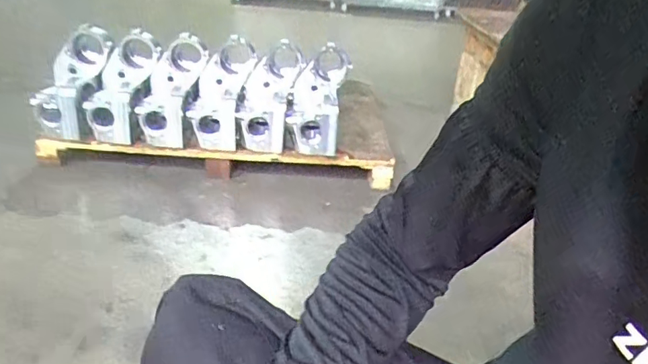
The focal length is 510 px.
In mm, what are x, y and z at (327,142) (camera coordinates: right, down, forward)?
(12, -127, 1653)

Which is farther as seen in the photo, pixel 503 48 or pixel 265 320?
pixel 265 320

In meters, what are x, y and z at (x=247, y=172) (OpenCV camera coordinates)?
(-0.252, -0.032, 1.688)

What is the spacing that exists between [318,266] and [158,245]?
43.1 centimetres

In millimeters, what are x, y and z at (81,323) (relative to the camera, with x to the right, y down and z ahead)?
(-511, 298, 1073)

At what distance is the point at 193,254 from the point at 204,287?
3.100 ft

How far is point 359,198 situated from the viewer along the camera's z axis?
1621mm

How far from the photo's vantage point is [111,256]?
4.253 ft

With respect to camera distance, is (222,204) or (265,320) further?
(222,204)

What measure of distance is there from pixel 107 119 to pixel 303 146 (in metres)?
0.639

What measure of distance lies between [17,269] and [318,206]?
31.94 inches

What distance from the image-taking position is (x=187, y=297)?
0.447 meters

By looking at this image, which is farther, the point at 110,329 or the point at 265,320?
the point at 110,329

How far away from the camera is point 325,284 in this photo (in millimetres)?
394

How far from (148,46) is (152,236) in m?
0.722

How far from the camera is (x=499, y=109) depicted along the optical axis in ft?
1.038

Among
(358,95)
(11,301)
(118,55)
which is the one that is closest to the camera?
(11,301)

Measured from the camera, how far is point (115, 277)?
1221 millimetres

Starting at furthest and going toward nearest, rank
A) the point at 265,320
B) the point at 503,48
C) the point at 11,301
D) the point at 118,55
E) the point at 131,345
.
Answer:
the point at 118,55, the point at 11,301, the point at 131,345, the point at 265,320, the point at 503,48

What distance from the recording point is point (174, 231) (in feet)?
4.696

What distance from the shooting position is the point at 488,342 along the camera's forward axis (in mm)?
424

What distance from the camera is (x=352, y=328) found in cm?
37.8

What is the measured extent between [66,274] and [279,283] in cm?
51.4
